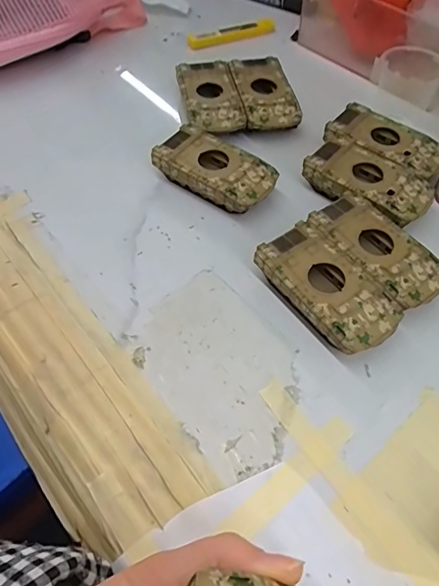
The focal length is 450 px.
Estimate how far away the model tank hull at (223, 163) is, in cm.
36.8
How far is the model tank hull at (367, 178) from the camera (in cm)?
36.1
